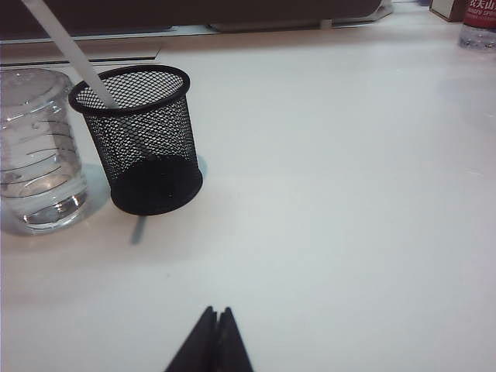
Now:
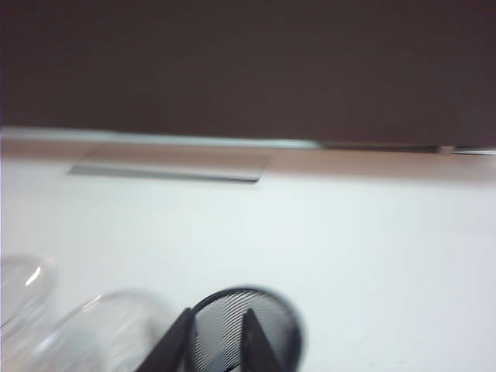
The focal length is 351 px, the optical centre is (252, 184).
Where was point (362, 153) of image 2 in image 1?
[254, 34]
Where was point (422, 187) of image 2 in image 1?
[305, 49]
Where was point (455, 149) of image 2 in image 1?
[332, 24]
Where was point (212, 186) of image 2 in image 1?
[108, 64]
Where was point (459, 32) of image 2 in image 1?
out of view
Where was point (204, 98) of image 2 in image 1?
out of view
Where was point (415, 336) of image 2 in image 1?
[293, 129]
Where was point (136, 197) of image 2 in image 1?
hidden
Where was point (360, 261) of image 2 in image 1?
[251, 96]
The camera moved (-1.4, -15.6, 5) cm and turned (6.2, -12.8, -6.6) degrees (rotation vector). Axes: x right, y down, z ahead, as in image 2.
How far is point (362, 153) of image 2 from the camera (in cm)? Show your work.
Match in image 1: (254, 34)
Lens distortion: small
Without the rotation = (254, 34) rotated by (-6.2, 12.8, 6.6) degrees = (347, 79)
Parallax in y = 79 - 153 = -74 px
Pixels from centre = 79 - 184 = -105 px
Depth = (focal length * move down - pixels from centre * move ahead) / parallax = (351 * (-15.6) - (-105) * 5) / (-74) = (-5475.6 - (-525)) / (-74) = -4950.6 / (-74) = 66.9 cm
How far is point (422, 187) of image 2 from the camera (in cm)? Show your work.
Match in image 1: (305, 49)
Lens distortion: small
Without the rotation = (305, 49) rotated by (-6.2, 12.8, 6.6) degrees = (400, 96)
Parallax in y = 96 - 187 = -91 px
Pixels from centre = 96 - 184 = -88 px
Depth = (focal length * move down - pixels from centre * move ahead) / parallax = (351 * (-15.6) - (-88) * 5) / (-91) = (-5475.6 - (-440)) / (-91) = -5035.6 / (-91) = 55.3 cm
